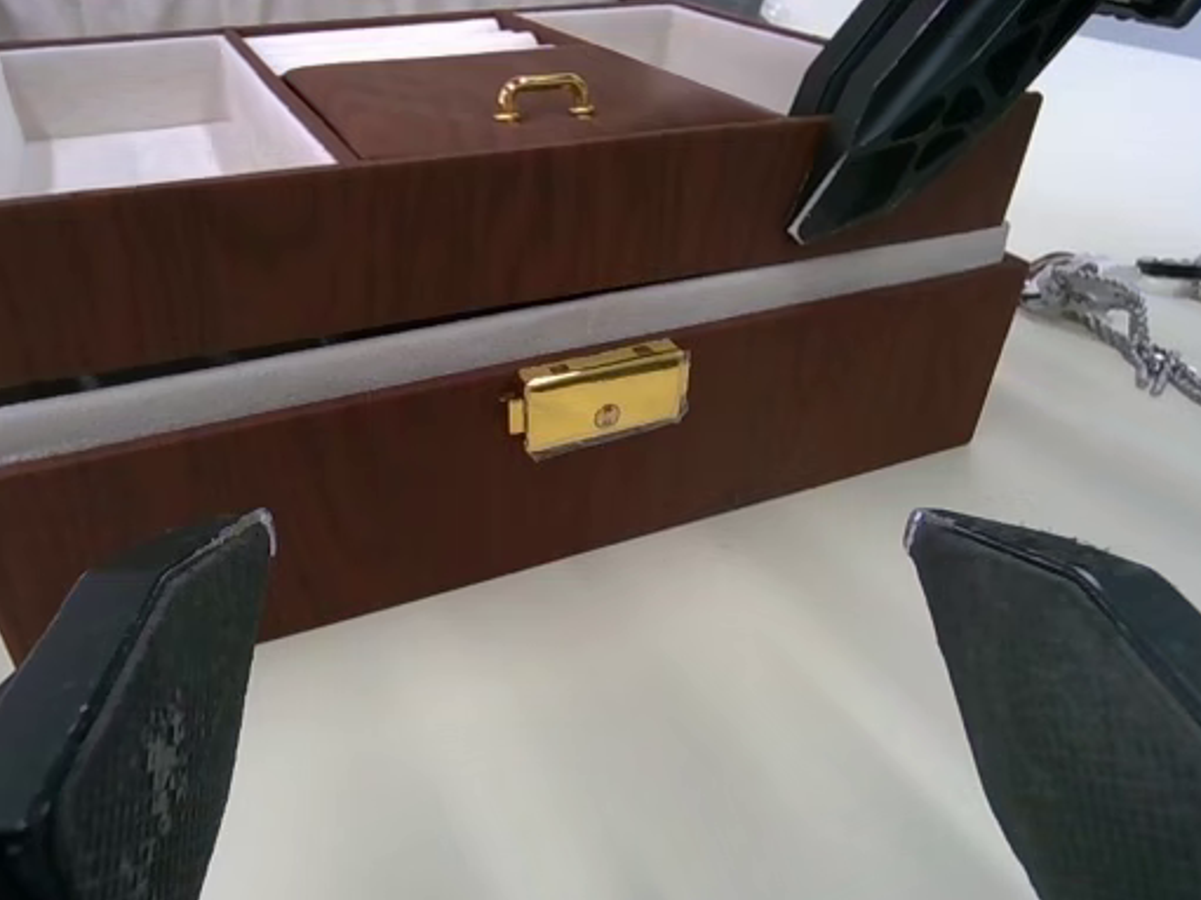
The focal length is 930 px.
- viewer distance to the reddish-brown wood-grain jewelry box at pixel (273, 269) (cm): 14.8
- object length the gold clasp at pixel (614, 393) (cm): 3.6
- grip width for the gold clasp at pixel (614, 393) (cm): 1.6
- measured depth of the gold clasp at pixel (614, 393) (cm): 17.2
